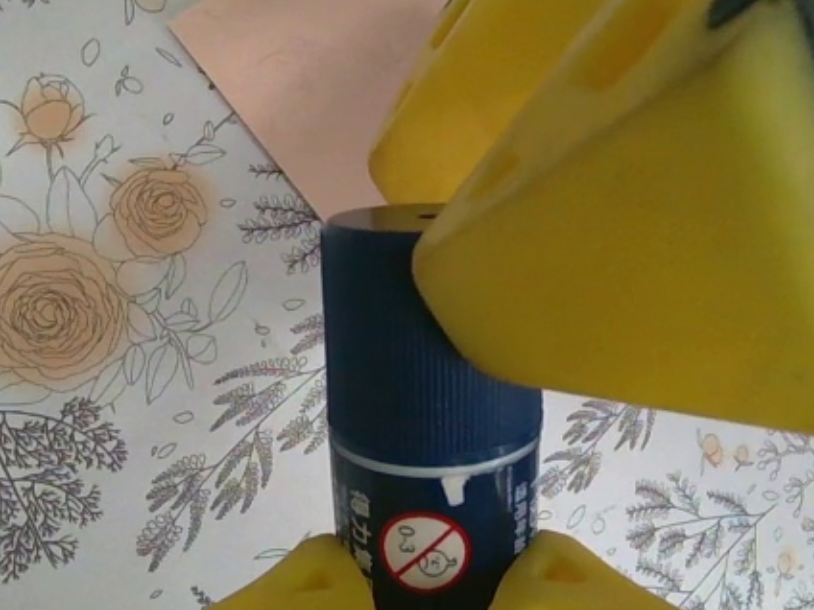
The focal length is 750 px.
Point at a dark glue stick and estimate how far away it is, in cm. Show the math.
Location: (436, 440)
Endpoints: (334, 491), (533, 484)
Span in pixels = sqrt((533 - 334)**2 + (491 - 484)**2) = 199 px
Actual span ~ 2.2 cm
Distance from the camera = focal length * actual span / span in pixels = 750 * 2.2 / 199 = 8.3 cm
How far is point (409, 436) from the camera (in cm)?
7.6
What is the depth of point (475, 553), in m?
0.08
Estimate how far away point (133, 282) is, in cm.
21.3
